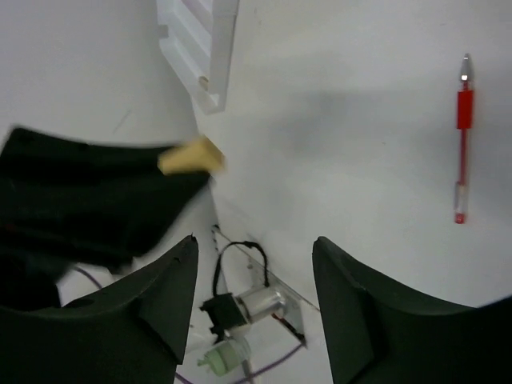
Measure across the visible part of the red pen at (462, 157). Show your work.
Physical span ≈ 13.9 cm
Edge pixels: (460, 223), (467, 54)
Apparent span = √((467 - 460)² + (223 - 54)²) = 169 px
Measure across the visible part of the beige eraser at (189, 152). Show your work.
Physical span ≈ 1.7 cm
Edge pixels: (189, 141), (191, 171)
Apparent span = √((191 - 189)² + (171 - 141)²) = 30 px
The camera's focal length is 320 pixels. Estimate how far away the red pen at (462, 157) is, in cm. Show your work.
Depth = focal length × physical span / apparent span = 320 × 13.9 / 169 = 26.3 cm
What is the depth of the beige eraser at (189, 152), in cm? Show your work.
Depth = focal length × physical span / apparent span = 320 × 1.7 / 30 = 18.1 cm
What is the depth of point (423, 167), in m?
0.294
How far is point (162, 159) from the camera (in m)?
0.188
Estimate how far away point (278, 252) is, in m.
0.616
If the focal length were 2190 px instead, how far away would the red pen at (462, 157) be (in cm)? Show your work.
Depth = focal length × physical span / apparent span = 2190 × 13.9 / 169 = 180.1 cm
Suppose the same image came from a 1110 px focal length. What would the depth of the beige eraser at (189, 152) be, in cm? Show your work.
Depth = focal length × physical span / apparent span = 1110 × 1.7 / 30 = 62.9 cm
